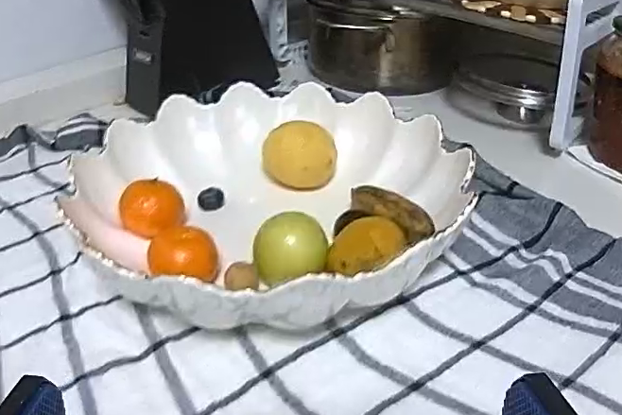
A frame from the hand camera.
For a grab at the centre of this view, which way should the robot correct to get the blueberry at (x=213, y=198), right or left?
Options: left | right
left
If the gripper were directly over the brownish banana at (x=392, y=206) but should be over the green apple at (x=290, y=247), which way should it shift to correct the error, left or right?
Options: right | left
left
